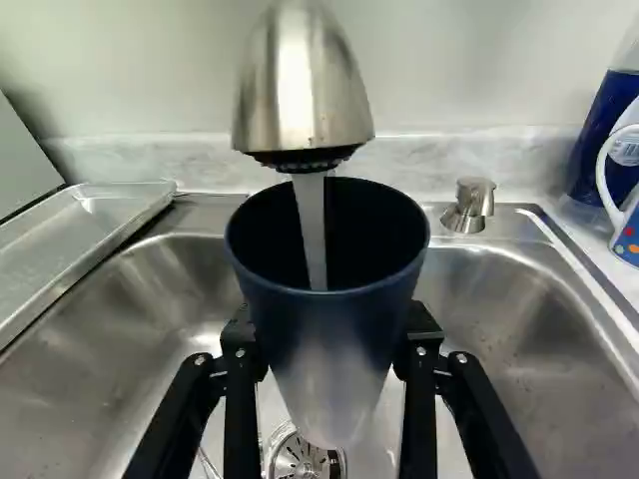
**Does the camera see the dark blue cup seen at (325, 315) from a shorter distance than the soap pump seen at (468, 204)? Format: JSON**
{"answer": true}

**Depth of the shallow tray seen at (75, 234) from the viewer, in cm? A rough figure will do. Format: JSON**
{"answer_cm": 35}

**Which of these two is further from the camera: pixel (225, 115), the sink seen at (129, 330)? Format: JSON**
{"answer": "pixel (225, 115)"}

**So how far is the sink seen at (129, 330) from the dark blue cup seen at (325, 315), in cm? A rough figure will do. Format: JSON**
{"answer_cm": 38}

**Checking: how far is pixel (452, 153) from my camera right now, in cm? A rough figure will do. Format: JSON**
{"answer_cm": 34}

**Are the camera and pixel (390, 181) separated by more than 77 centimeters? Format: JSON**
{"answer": false}

